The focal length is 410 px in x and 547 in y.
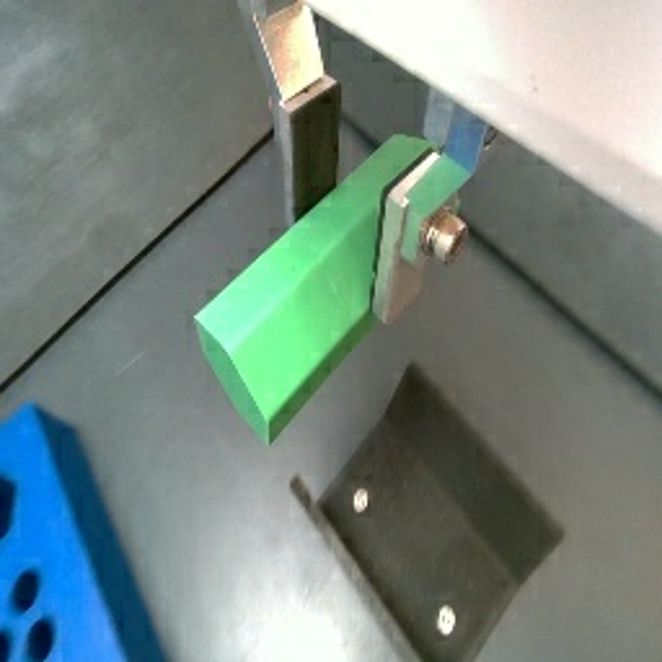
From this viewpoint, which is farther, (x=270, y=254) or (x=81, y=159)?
(x=81, y=159)

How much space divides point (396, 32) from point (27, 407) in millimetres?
327

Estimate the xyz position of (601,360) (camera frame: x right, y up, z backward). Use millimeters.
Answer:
(212, -15, -306)

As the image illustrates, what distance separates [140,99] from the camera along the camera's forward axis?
371 millimetres

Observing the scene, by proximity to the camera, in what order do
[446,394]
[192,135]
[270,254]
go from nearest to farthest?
1. [270,254]
2. [446,394]
3. [192,135]

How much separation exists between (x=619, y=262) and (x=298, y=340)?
0.902ft

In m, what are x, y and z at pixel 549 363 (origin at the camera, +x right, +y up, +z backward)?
(0.174, -0.017, -0.310)

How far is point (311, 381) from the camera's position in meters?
0.144

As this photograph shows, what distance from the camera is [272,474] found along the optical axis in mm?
306

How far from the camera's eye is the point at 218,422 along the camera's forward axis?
12.83 inches

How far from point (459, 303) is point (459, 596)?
0.168 m

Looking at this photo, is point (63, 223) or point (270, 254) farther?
point (63, 223)

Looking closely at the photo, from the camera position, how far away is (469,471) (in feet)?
0.870

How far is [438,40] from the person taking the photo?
7.3 centimetres

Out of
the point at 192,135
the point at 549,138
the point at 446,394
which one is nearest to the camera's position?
the point at 549,138

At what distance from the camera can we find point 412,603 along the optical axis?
0.845 feet

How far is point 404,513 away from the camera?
0.911 ft

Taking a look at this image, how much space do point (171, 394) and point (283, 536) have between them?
0.132 meters

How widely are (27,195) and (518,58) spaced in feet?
1.334

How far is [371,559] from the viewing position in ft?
0.885

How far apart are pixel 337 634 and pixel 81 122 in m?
0.376

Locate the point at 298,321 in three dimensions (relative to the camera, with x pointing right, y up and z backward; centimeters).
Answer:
(-0.8, 0.3, -13.7)

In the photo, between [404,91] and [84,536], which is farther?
[404,91]
